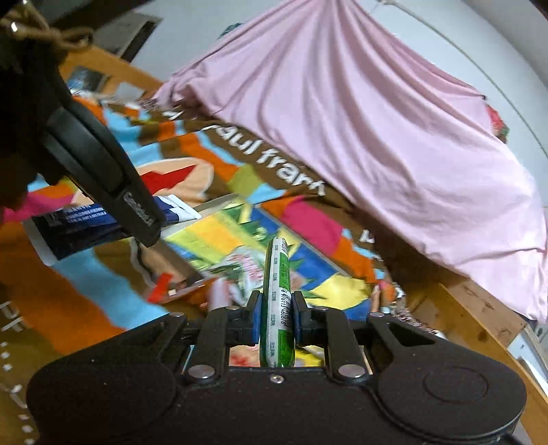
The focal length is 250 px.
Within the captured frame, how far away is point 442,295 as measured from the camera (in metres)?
0.570

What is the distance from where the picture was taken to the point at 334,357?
0.209ft

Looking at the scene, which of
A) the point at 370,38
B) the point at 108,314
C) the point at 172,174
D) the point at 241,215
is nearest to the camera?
the point at 108,314

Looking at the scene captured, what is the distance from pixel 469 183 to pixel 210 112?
0.862 meters

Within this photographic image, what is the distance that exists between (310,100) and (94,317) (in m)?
0.839

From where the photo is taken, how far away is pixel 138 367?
5.2 centimetres

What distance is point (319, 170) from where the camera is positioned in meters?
0.699

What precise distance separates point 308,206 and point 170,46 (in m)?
1.202

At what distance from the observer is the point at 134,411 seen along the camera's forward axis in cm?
3.7

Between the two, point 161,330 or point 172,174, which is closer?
point 161,330

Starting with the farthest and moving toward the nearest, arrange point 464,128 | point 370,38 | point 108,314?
point 370,38
point 464,128
point 108,314

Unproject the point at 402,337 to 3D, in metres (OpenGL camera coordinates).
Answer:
(0.043, -0.035, -0.076)

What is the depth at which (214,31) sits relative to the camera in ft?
3.091

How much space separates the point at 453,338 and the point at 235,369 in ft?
1.931

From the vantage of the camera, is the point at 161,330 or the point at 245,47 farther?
the point at 245,47

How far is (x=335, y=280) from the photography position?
1.658ft

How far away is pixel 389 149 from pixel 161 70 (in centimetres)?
115.9

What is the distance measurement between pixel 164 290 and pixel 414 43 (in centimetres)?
137.0

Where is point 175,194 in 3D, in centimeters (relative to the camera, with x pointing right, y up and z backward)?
(-18.3, 7.5, -43.1)

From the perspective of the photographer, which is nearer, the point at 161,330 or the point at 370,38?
the point at 161,330

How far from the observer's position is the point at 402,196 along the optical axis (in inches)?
24.85

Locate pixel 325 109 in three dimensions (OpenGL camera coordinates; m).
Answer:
(0.157, 0.412, -0.749)

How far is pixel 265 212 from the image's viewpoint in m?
0.534
